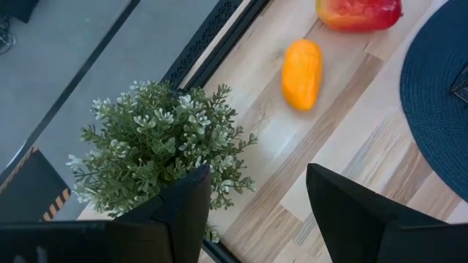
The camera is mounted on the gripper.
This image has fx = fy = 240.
A robot computes the horizontal offset from the orange pepper at pixel [301, 80] to the bushy potted plant in image pixels, with x increasing rightward. Is that offset negative or positive? Negative
In the camera image, which one lacks the other on its right side: the orange pepper at pixel [301, 80] or the bushy potted plant? The orange pepper
